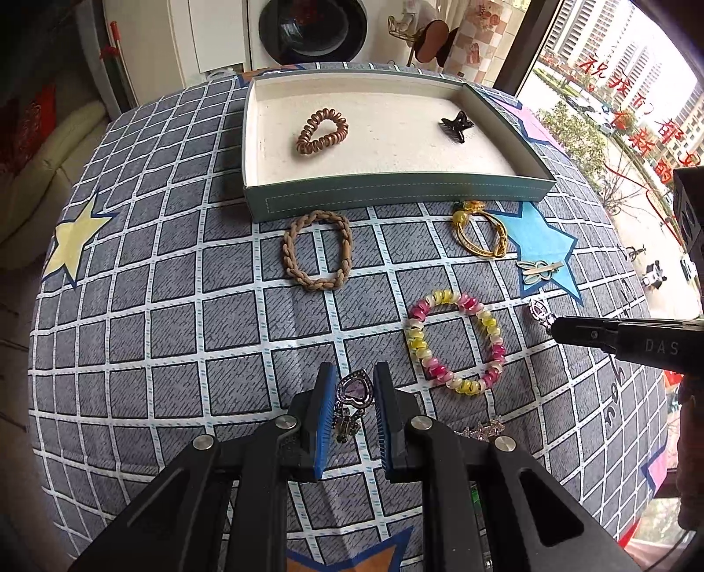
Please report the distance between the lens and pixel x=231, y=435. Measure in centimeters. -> 13.0
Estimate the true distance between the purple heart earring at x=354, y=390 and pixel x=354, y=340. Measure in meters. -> 0.042
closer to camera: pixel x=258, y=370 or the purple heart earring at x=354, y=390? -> purple heart earring at x=354, y=390
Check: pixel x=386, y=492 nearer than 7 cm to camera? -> no
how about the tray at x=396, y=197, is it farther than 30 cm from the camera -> no
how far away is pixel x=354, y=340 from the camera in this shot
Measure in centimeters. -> 15.9
